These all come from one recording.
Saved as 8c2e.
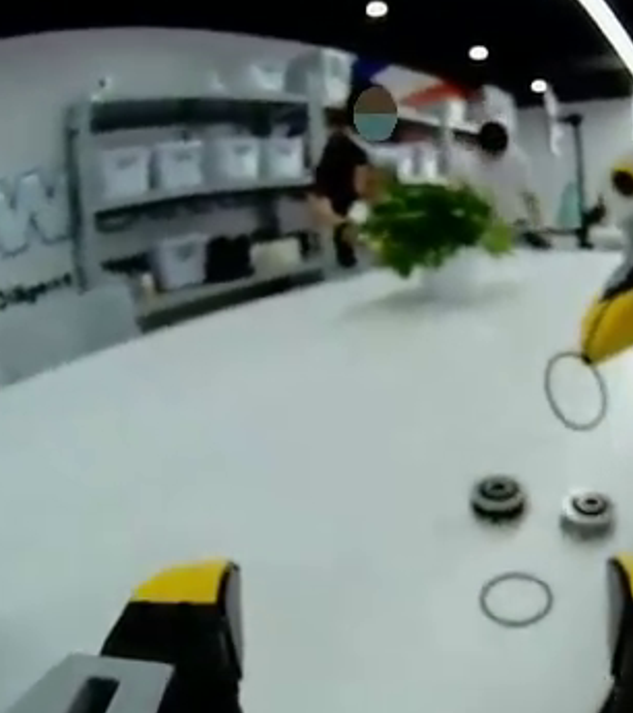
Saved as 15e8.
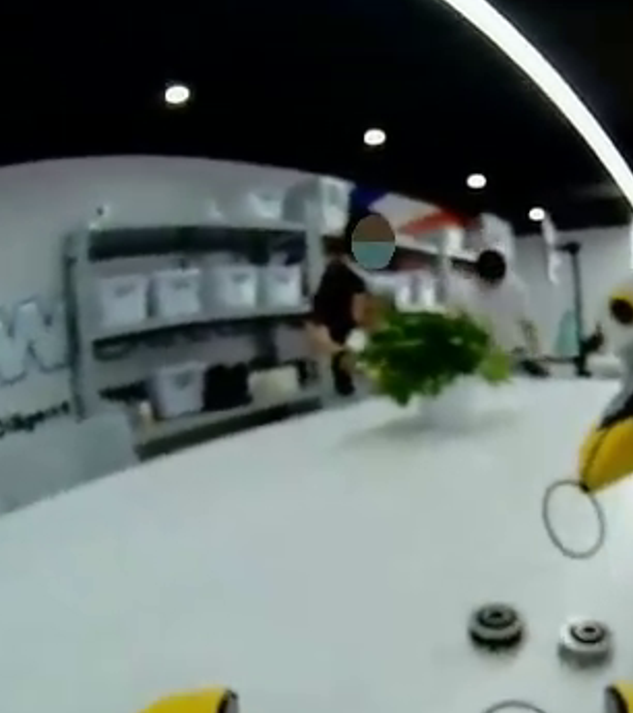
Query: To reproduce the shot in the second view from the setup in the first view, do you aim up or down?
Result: Up.
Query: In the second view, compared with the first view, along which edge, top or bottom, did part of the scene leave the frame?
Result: Bottom.
